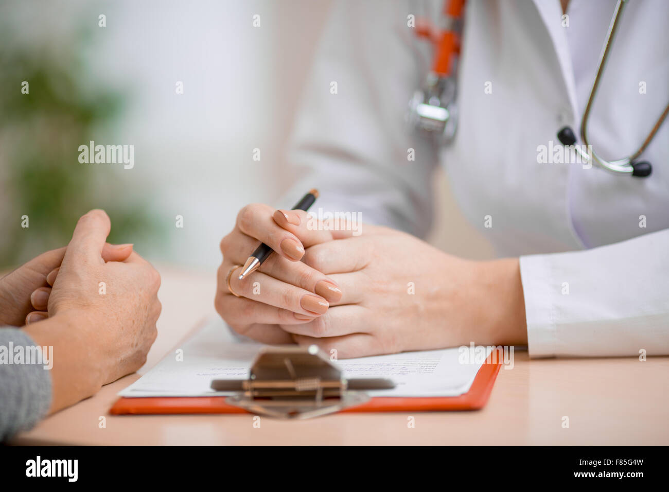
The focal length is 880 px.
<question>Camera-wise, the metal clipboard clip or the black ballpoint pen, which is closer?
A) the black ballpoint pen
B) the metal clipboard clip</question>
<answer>B)</answer>
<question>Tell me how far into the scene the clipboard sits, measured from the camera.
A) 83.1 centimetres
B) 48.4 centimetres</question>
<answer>B)</answer>
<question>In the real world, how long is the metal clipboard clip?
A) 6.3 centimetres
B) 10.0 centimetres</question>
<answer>B)</answer>
